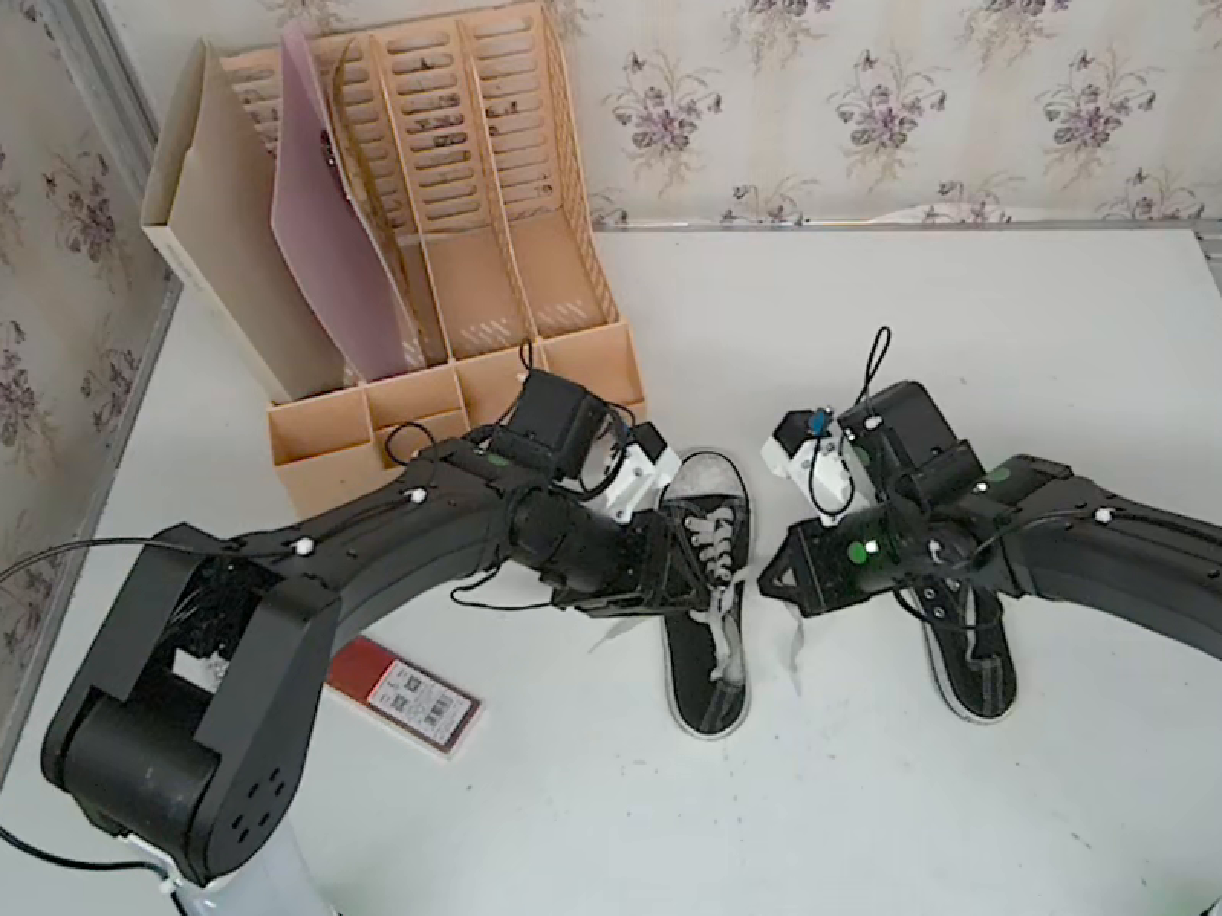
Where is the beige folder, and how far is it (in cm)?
(208, 205), 87.7 cm
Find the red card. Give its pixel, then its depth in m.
(380, 679), 0.889 m
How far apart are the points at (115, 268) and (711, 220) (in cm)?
62.5
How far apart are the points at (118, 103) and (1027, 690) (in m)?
0.989
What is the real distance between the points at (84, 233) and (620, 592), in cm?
66.5
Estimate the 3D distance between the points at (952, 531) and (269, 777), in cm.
40.0
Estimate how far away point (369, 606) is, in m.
0.551
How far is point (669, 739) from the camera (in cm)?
88.2
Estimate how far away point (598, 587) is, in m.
0.802
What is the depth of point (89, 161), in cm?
108.3
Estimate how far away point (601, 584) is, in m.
0.801
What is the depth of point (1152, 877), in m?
0.818
